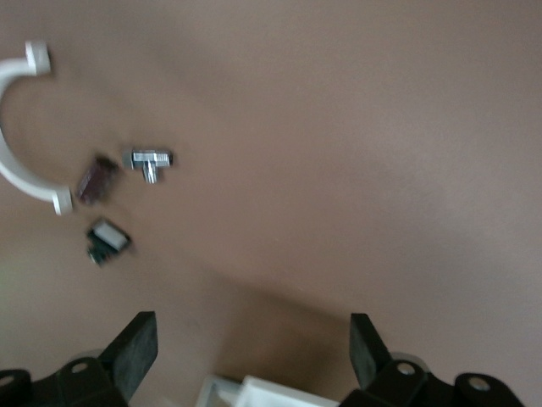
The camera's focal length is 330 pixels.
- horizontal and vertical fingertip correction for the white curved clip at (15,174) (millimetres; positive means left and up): 322, 82
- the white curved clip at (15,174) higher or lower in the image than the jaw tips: higher
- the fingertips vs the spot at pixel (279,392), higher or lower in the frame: higher
